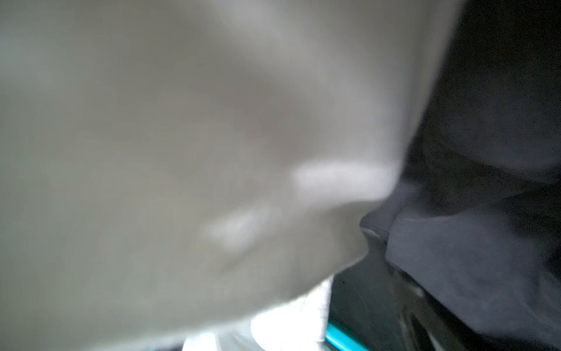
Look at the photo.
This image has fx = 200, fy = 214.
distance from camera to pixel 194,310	11.6 cm
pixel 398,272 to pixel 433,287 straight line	14.9 cm
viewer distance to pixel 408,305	7.9 cm
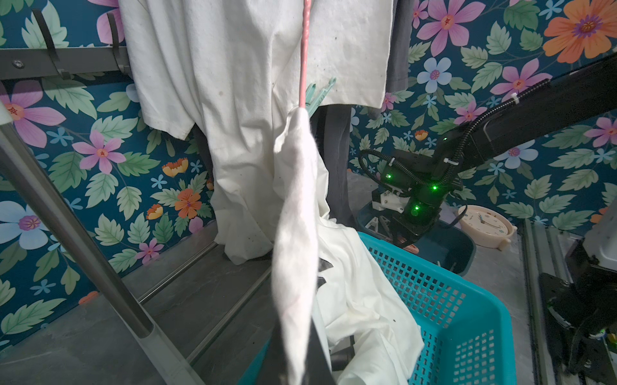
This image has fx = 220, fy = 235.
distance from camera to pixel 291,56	29.0 cm
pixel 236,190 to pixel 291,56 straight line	22.8 cm
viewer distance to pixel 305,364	6.2 cm
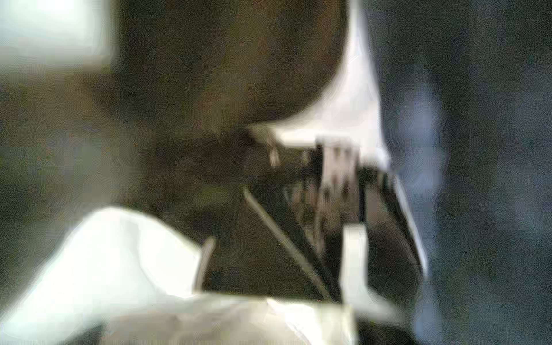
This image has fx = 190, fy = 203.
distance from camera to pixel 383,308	8.2 cm
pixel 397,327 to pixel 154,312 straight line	9.9 cm
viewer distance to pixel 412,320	6.5 cm
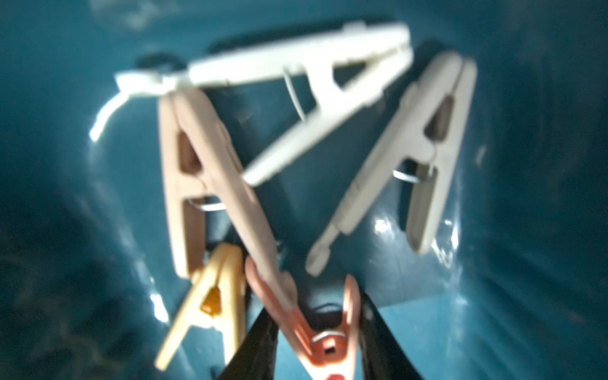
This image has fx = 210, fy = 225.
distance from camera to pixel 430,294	9.2 cm
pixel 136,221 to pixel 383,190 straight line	9.2 cm
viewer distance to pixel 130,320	8.6 cm
